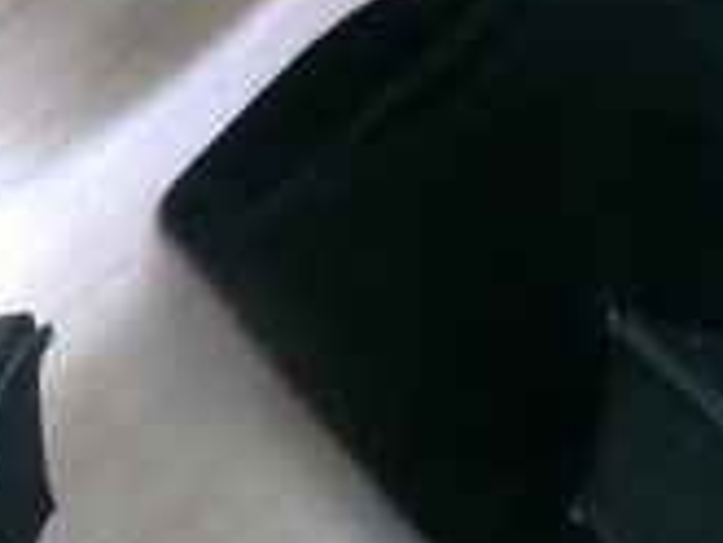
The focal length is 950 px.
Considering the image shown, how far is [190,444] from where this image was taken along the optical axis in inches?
5.35

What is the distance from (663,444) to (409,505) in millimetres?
44

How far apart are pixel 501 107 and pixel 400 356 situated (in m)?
0.030

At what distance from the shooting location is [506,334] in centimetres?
10.6

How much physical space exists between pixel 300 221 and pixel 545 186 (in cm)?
2.7

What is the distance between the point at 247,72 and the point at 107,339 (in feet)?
0.146

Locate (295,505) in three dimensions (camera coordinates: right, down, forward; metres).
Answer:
(-0.010, 0.035, 0.140)

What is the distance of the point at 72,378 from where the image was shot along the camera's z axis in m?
0.132

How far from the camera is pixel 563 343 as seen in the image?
0.106 meters

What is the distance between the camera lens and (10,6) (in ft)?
0.433

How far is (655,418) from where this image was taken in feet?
0.298

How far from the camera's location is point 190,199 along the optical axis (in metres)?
0.127

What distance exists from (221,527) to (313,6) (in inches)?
3.10

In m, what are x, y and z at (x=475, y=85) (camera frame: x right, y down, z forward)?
(0.011, -0.019, 0.103)

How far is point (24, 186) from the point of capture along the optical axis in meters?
0.131

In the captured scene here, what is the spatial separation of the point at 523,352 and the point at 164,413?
0.055 m

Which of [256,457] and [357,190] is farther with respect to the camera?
[256,457]

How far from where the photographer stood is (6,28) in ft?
0.432

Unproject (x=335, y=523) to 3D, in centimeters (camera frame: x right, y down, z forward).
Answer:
(-0.4, 3.8, 14.1)

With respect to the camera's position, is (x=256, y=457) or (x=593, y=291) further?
(x=256, y=457)
